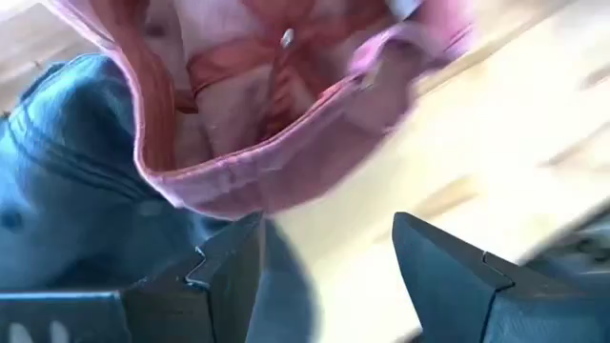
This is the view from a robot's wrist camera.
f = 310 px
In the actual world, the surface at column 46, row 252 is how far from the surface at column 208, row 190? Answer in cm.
Estimated: 11.2 cm.
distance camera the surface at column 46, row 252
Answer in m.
Around 0.171 m.
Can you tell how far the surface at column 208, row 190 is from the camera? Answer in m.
0.140 m or so.
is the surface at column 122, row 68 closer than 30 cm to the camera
Yes
